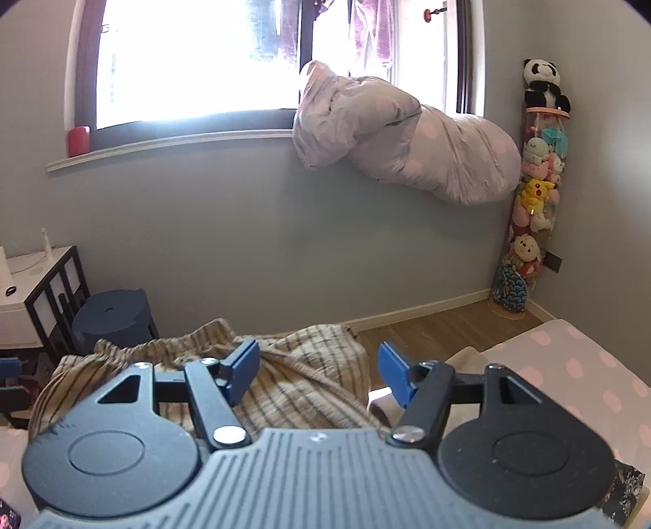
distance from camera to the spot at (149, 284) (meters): 1.01
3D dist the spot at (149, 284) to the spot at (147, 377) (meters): 1.11
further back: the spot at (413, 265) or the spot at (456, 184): spot at (413, 265)
